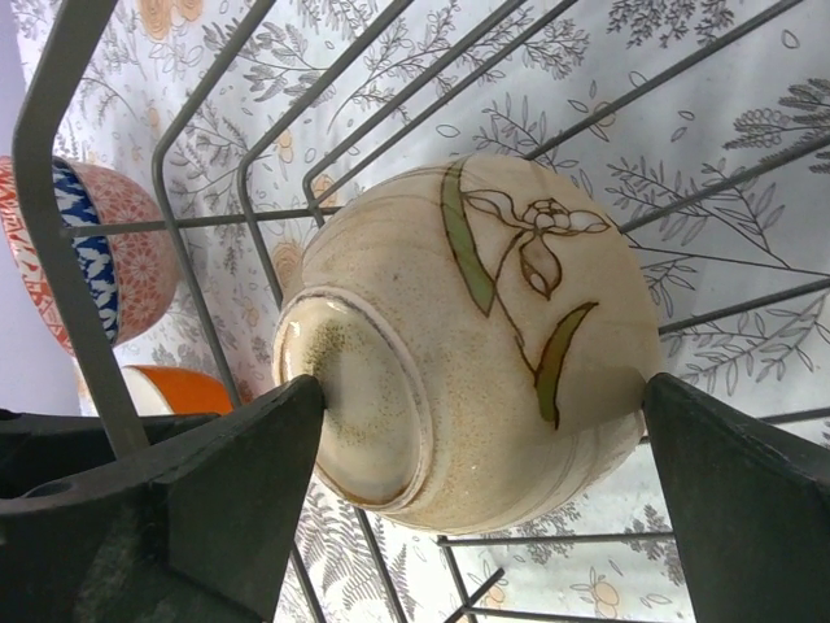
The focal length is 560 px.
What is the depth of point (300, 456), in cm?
13.1
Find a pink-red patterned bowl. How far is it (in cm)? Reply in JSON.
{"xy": [125, 260], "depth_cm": 30.0}
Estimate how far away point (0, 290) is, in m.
0.550
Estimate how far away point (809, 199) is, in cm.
14.6
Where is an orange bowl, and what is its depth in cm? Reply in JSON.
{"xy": [171, 390], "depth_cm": 30.8}
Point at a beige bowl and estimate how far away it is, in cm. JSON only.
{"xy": [468, 323], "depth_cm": 12.0}
